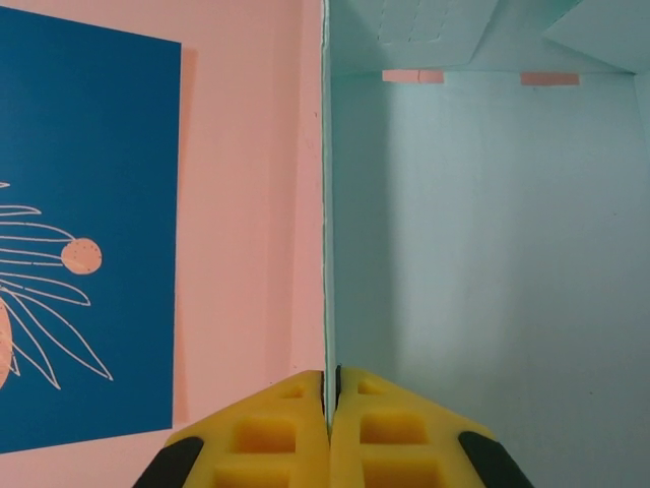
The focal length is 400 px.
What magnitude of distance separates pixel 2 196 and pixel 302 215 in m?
0.284

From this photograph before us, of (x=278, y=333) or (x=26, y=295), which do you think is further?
(x=278, y=333)

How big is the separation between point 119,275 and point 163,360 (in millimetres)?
102

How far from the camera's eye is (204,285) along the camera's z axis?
0.440m

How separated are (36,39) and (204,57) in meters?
0.154

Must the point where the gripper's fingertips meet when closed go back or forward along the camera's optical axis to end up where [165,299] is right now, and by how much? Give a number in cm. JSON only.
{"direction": "forward", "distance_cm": 33.3}

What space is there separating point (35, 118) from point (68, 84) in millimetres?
45

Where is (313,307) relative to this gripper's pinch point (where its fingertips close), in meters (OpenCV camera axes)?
(-0.014, 0.028, 0.302)

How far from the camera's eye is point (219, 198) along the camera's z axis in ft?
1.451

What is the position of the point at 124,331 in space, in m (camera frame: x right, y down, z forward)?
(-0.210, 0.092, 0.414)

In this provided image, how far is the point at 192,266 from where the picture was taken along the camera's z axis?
0.435 m

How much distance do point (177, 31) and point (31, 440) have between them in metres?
0.439

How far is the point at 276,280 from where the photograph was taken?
468 millimetres

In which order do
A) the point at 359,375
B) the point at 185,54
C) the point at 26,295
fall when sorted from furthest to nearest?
the point at 185,54
the point at 26,295
the point at 359,375

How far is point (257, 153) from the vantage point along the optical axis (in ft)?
1.491

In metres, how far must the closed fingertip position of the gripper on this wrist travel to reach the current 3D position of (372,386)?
0.015

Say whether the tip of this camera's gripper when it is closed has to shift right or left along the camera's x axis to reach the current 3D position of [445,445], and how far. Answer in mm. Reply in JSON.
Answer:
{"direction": "right", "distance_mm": 17}

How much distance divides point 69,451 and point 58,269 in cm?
18.5

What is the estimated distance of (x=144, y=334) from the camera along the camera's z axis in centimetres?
42.1

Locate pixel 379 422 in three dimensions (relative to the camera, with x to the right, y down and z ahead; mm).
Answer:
(10, 32, 72)

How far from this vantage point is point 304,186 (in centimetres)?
42.9

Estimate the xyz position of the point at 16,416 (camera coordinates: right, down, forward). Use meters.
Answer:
(-0.298, 0.167, 0.382)

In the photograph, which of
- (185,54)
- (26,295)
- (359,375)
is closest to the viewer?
(359,375)

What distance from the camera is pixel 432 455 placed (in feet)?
0.193

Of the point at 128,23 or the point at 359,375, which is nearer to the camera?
the point at 359,375

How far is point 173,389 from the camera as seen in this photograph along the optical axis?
0.433 meters

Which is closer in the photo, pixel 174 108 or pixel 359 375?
pixel 359 375
